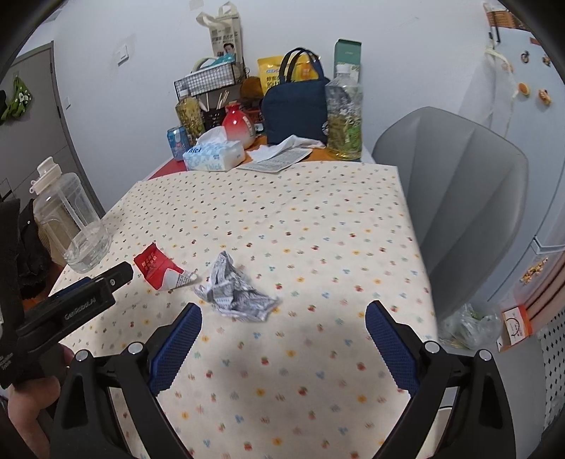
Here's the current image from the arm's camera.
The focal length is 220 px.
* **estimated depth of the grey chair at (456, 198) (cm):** 40.5
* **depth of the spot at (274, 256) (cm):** 27.4
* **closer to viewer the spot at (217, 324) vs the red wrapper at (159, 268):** spot at (217, 324)
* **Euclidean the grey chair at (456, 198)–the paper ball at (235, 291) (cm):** 54.5
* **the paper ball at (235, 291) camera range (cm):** 18.7
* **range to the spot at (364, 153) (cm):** 50.6
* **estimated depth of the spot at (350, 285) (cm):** 23.1
